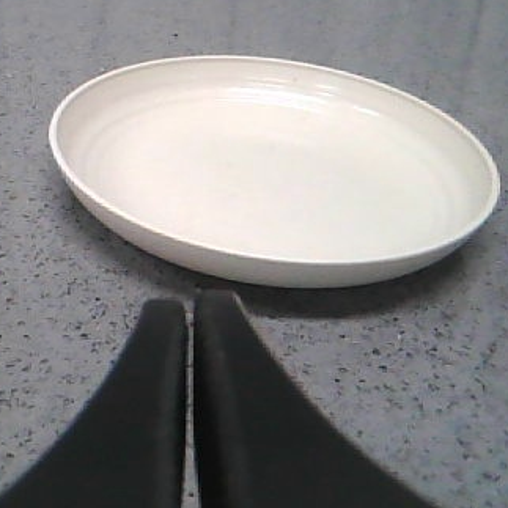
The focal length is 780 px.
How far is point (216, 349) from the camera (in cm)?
9.7
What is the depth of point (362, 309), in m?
0.29
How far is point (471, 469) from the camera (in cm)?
22.8
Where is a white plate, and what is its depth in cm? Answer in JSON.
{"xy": [271, 172], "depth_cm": 36.5}
